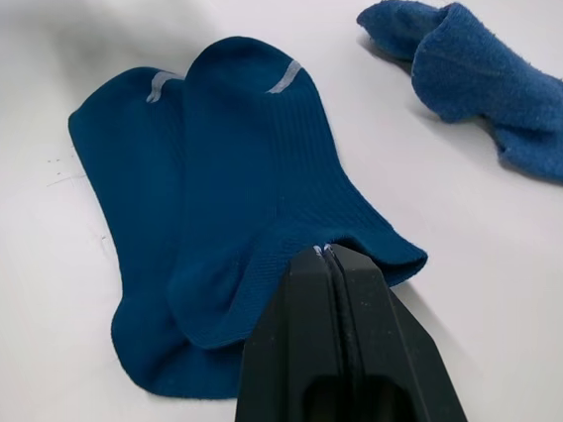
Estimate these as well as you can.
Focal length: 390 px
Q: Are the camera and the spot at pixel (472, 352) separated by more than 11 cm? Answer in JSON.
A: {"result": true}
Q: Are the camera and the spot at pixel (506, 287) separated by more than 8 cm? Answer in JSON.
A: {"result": true}
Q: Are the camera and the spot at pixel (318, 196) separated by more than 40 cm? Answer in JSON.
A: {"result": false}
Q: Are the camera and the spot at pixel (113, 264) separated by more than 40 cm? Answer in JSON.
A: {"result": false}
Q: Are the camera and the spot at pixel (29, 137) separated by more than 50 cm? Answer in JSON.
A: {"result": false}
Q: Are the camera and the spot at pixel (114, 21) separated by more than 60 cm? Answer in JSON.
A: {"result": false}
